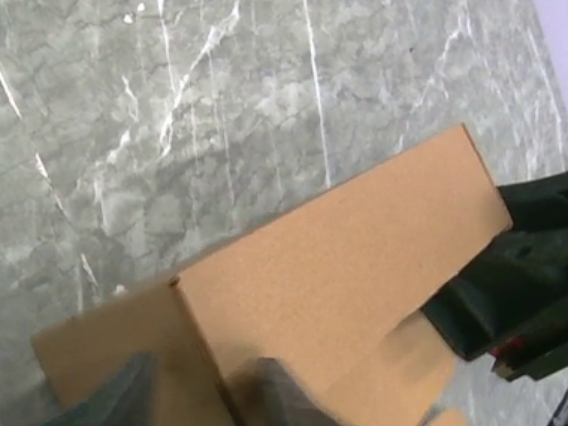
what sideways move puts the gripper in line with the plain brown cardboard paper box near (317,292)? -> It's 1.3 inches to the right.
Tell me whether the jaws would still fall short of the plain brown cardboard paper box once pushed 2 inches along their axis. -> No.
